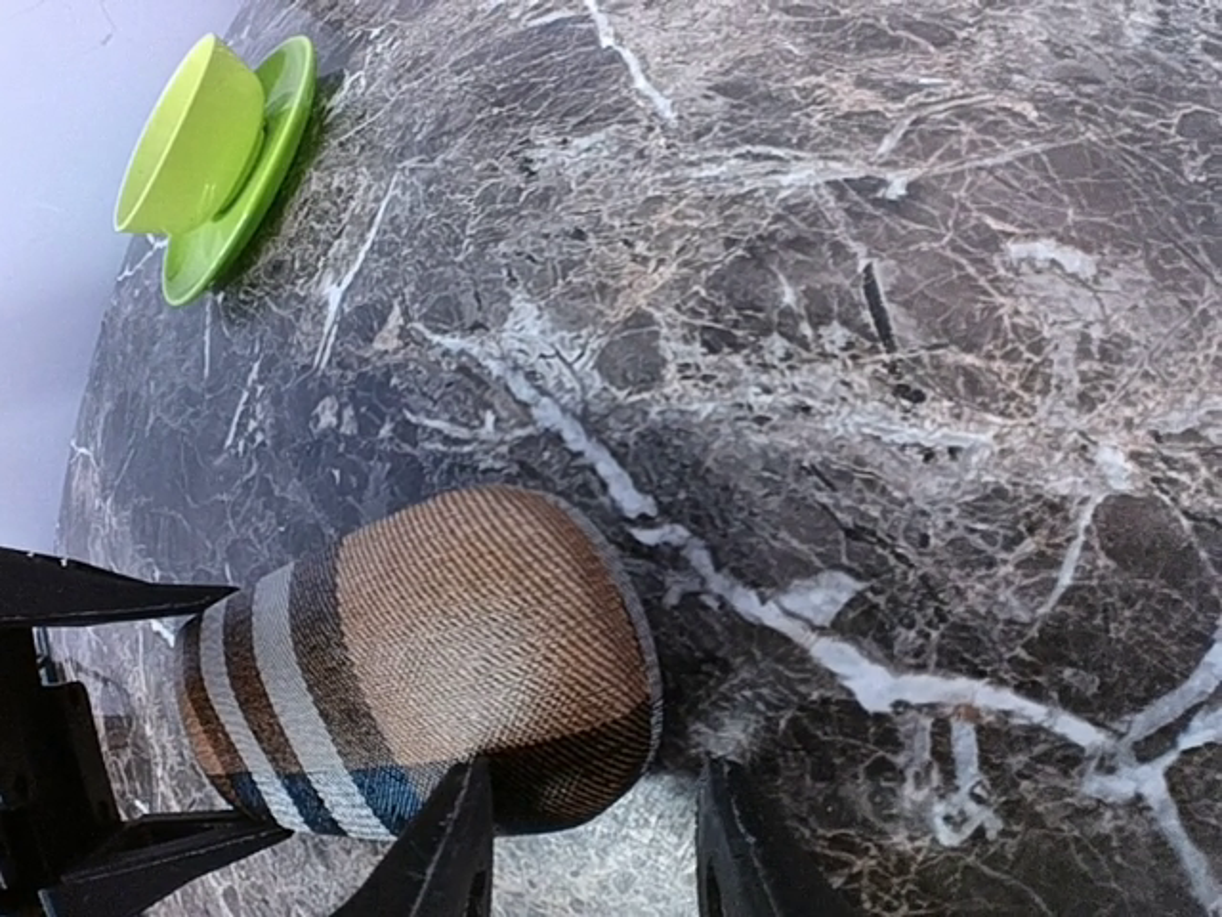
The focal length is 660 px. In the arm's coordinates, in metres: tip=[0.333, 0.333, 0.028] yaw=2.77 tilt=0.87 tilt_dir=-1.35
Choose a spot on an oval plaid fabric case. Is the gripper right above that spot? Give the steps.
Oval plaid fabric case: at (472, 625)
Where the gripper would land: (595, 792)
Offset right in the image ≈ -0.009 m
Offset up in the image ≈ 0.026 m
Image right, in the arm's axes = (cos(yaw), sin(yaw)) = (cos(2.77), sin(2.77)) = (-0.932, 0.363)
Image up, in the arm's axes = (-sin(yaw), cos(yaw)) = (-0.363, -0.932)
Move = offset right × image right + offset up × image up = -0.009 × (-0.932, 0.363) + 0.026 × (-0.363, -0.932) = (-0.001, -0.027) m
Goal = tip + move = (0.333, 0.333) + (-0.001, -0.027) = (0.332, 0.306) m
Length of the move = √((-0.001)² + (-0.027)²) = 0.027 m
Lined up (within 0.02 m)? 0.027 ≥ 0.02, so no
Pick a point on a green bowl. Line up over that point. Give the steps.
Green bowl: at (197, 151)
Where the gripper would land: (595, 792)
Offset right in the image ≈ -0.202 m
Offset up in the image ≈ 0.222 m
Image right, in the arm's axes = (cos(yaw), sin(yaw)) = (cos(2.77), sin(2.77)) = (-0.932, 0.363)
Image up, in the arm's axes = (-sin(yaw), cos(yaw)) = (-0.363, -0.932)
Move = offset right × image right + offset up × image up = -0.202 × (-0.932, 0.363) + 0.222 × (-0.363, -0.932) = (0.108, -0.280) m
Goal = tip + move = (0.333, 0.333) + (0.108, -0.280) = (0.441, 0.053) m
Length of the move = √(0.108² + (-0.280)²) = 0.300 m
Already lined up (within 0.02 m)? 0.300 ≥ 0.02, so no
